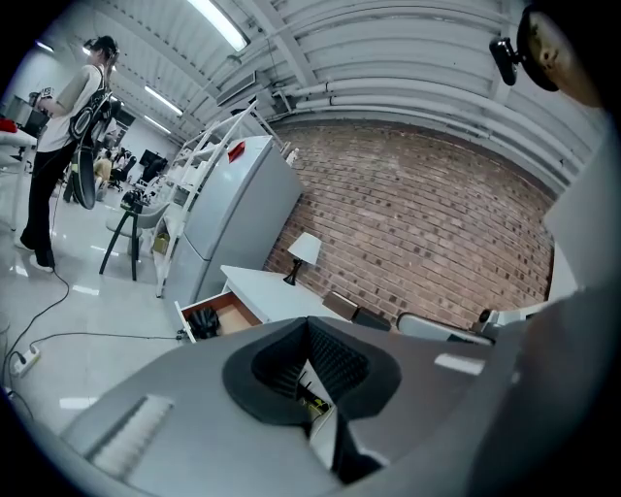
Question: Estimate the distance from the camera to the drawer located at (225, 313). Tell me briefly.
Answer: Estimated at 67.6 cm.

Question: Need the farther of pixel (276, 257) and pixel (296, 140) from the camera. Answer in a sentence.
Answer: Pixel (296, 140) is the more distant one.

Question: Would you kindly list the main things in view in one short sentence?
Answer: There is a person, a refrigerator, a white desk with an open drawer, a table lamp, a chair, a brick wall, ceiling lights and cables on the floor.

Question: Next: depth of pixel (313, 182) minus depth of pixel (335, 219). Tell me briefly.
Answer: Roughly 18.4 cm.

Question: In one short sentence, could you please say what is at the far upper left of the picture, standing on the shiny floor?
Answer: It is a person in a light top and dark trousers, wearing equipment on their back.

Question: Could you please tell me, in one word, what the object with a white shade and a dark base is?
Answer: Lamp

